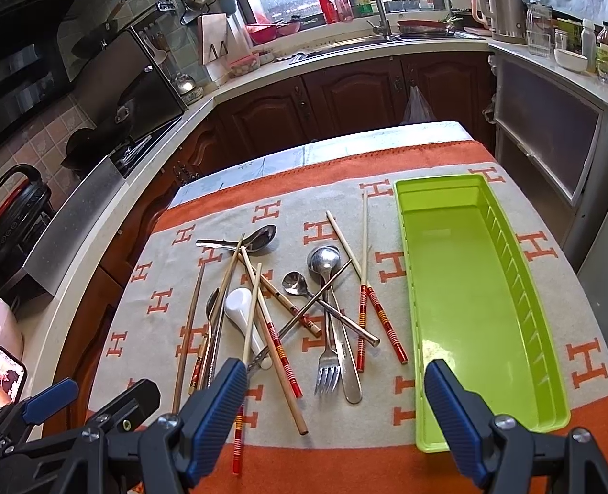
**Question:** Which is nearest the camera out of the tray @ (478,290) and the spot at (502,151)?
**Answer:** the tray @ (478,290)

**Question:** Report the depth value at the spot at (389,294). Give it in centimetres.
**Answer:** approx. 29.1 cm

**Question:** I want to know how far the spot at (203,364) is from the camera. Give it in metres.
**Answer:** approx. 0.299 m

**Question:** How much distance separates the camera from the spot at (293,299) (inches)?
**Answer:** approx. 13.0 in

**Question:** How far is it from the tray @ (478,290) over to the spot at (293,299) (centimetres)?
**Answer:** approx. 20.3 cm

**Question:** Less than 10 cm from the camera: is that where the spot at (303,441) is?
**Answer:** no

